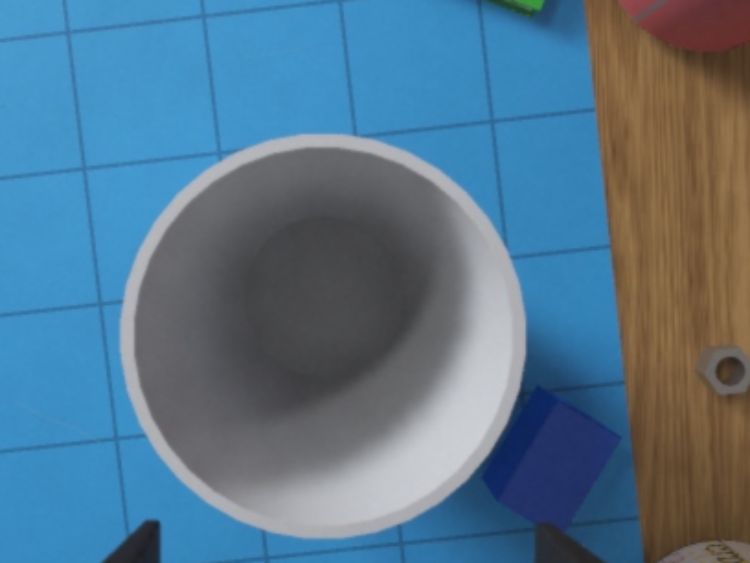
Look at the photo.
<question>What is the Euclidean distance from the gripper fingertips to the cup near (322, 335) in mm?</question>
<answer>140 millimetres</answer>
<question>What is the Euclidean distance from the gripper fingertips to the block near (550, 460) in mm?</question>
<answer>138 millimetres</answer>
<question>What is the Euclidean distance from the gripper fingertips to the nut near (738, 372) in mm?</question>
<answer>201 millimetres</answer>
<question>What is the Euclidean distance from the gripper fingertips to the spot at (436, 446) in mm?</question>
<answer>53 millimetres</answer>
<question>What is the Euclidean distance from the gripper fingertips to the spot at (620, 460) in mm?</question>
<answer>178 millimetres</answer>
